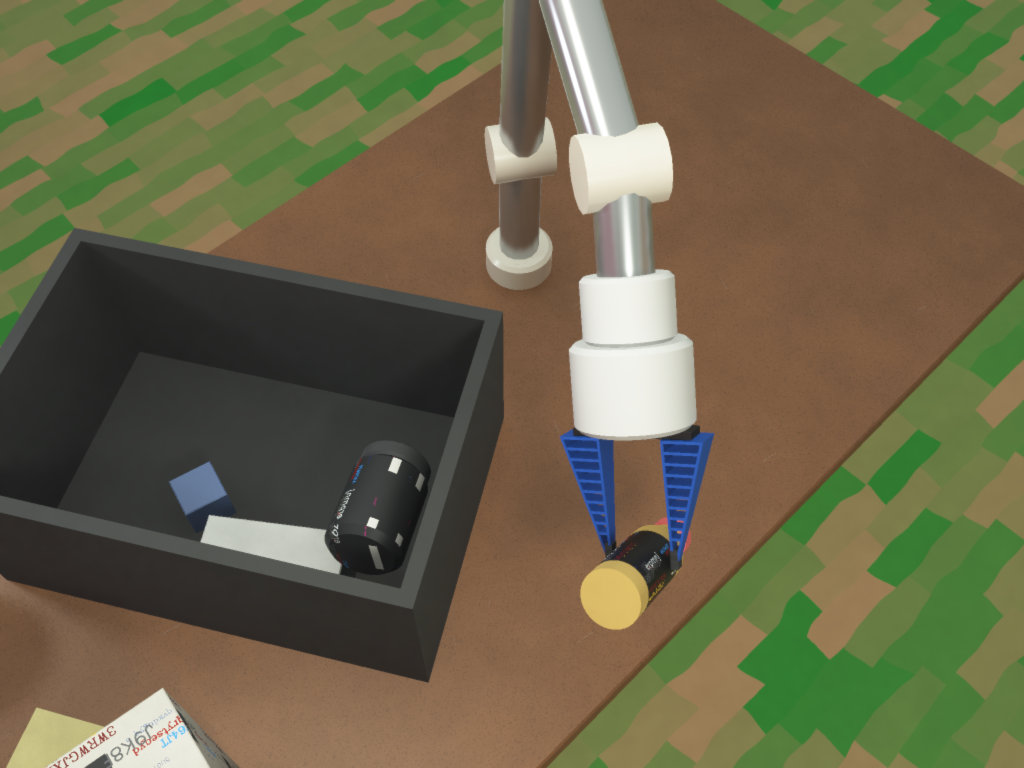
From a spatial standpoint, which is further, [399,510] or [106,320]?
[106,320]

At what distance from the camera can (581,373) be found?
0.691 m

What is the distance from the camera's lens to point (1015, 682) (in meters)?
1.645

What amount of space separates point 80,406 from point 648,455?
1.707ft

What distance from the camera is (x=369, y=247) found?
3.612ft

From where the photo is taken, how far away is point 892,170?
3.818ft

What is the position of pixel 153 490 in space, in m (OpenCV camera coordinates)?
(-0.326, 0.097, 0.942)

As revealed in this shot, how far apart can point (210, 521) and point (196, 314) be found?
0.198 metres

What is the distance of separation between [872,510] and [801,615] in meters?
0.244

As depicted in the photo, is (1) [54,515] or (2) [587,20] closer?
(2) [587,20]

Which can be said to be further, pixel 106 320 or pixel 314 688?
pixel 106 320

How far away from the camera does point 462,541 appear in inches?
34.66

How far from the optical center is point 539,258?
1049 mm

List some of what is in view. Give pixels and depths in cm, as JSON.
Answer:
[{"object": "bottle", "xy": [630, 577], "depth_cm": 67.6}, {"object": "block", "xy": [202, 496], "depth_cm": 89.6}]

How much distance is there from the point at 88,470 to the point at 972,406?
1577 millimetres

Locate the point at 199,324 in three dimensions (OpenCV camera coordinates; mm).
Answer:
(-287, -55, 953)

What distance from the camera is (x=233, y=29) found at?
2486mm

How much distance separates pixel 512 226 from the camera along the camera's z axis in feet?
3.304
